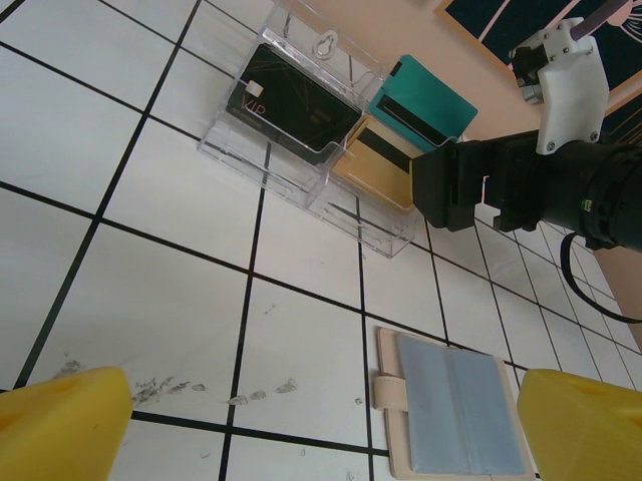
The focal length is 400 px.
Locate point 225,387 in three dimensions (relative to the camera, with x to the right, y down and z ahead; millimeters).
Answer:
(-53, 82, 223)

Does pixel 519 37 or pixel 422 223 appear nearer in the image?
pixel 422 223

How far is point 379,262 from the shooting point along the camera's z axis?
36.0 centimetres

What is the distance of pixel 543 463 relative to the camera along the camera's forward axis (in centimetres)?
8.6

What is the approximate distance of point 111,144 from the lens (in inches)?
10.16

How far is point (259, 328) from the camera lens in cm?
25.4

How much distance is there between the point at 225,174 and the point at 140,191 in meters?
0.068

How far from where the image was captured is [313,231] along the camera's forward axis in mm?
330

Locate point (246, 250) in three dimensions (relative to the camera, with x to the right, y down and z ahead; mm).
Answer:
(-51, 5, 280)

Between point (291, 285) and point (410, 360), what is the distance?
0.109 meters

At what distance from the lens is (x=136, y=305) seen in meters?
0.217

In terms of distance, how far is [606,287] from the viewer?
70.9 centimetres

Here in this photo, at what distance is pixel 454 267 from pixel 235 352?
0.282 m

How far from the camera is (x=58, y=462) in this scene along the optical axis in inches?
2.81

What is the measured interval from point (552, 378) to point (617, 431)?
1.9 cm

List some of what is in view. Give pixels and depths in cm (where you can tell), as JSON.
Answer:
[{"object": "clear plastic compartment tray", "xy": [292, 184]}, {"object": "black plastic card", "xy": [292, 100], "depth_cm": 29.9}, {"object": "tan-gold plastic card", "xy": [381, 165], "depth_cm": 33.2}]

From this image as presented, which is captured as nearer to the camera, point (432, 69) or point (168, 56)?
point (168, 56)

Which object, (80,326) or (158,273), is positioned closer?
(80,326)
